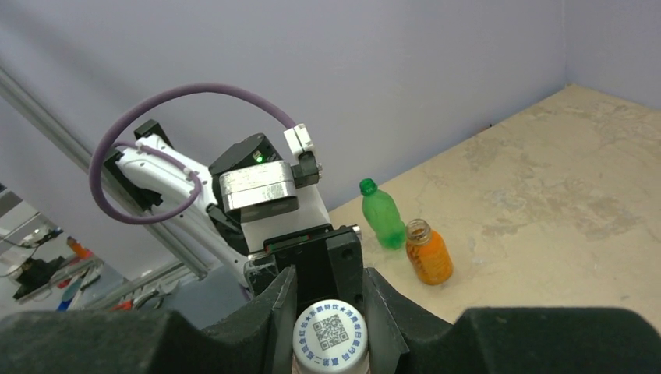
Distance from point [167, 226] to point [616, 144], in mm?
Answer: 959 mm
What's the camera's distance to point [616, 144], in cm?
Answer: 62.0 cm
